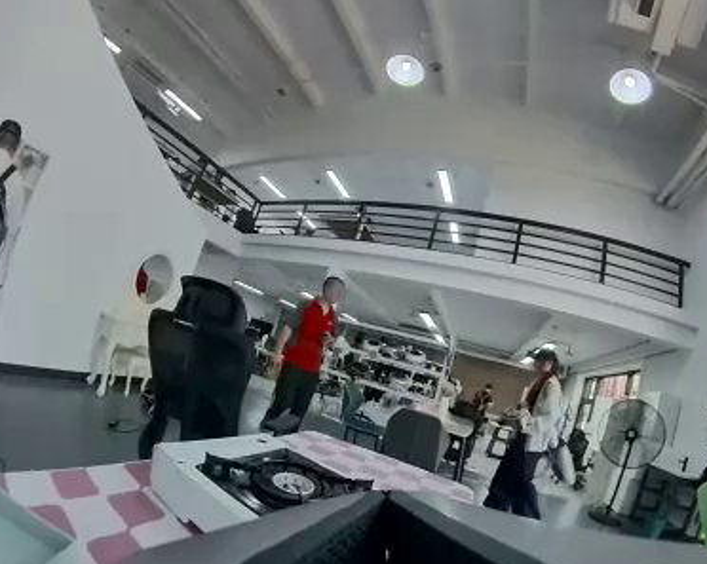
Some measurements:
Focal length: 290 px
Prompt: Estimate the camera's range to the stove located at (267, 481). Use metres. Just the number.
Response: 0.35

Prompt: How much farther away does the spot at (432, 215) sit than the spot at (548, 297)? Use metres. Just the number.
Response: 1.56

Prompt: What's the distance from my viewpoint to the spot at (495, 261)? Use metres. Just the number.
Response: 3.57

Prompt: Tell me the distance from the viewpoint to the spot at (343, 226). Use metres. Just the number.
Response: 5.29

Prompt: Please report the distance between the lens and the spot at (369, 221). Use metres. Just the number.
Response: 5.05

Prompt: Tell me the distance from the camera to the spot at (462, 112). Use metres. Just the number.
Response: 4.81

